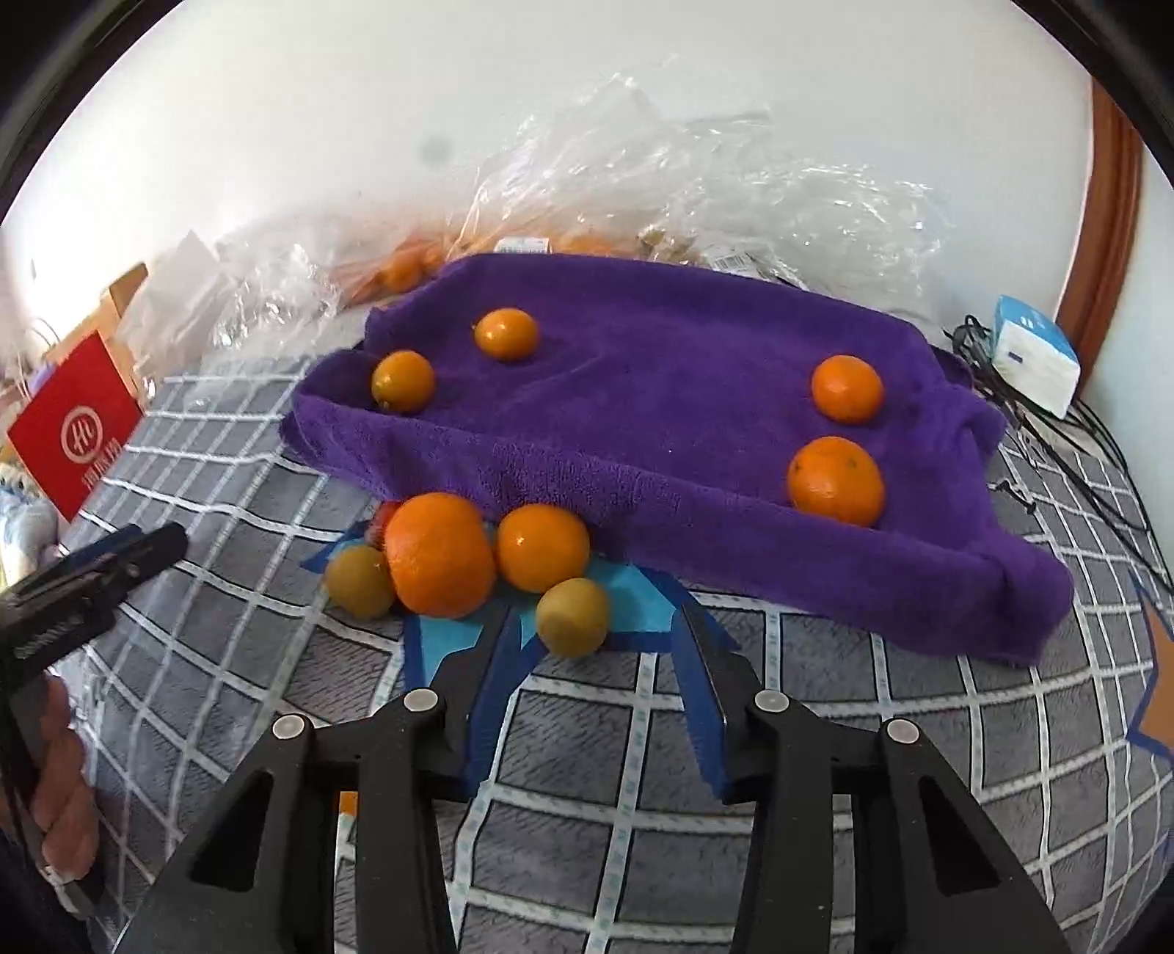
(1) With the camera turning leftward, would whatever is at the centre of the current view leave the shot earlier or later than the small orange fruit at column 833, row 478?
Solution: later
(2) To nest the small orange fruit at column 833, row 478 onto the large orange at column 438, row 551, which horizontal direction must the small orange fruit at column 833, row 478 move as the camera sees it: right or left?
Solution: left
